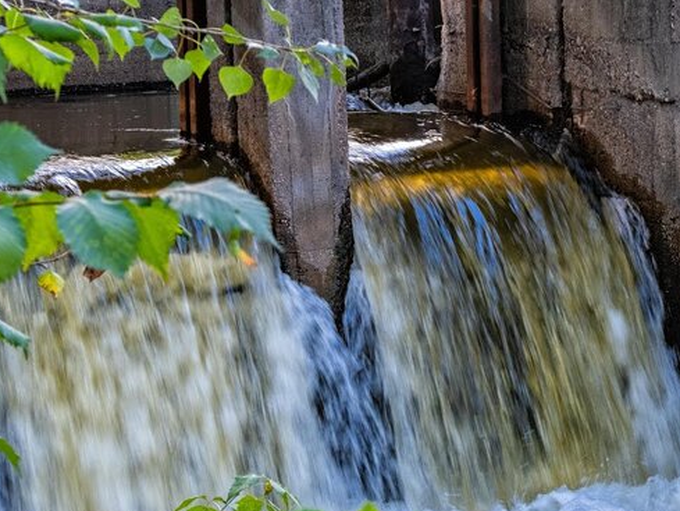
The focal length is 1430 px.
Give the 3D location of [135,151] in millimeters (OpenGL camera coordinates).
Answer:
(-1366, 710, -9874)

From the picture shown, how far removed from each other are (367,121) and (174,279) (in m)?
3.86

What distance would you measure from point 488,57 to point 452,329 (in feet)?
9.73

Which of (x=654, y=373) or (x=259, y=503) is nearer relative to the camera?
(x=259, y=503)

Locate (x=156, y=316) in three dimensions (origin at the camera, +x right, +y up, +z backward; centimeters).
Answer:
(-94, -31, -768)

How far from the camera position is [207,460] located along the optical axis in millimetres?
7599

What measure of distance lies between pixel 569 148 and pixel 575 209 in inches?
34.2

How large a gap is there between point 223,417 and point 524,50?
4.02m

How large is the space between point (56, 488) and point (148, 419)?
0.55 metres

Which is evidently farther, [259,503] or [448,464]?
[448,464]

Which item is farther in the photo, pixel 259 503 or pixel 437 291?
pixel 437 291

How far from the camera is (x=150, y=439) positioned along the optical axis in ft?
24.6

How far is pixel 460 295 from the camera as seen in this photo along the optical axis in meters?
8.30

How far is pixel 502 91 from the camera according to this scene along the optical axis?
1055cm

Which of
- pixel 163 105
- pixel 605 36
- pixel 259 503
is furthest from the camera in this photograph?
pixel 163 105

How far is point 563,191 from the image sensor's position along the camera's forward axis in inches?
359

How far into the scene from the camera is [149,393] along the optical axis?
298 inches

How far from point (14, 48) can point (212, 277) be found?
5.94 meters

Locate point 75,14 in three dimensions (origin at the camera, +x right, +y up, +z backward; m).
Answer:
(-0.43, 0.39, -2.38)

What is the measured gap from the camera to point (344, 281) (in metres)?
8.41

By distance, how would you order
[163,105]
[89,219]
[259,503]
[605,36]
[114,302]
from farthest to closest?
[163,105] > [605,36] > [114,302] > [259,503] > [89,219]

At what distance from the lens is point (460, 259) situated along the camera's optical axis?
27.7ft

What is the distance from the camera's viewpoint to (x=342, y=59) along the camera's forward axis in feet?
9.35
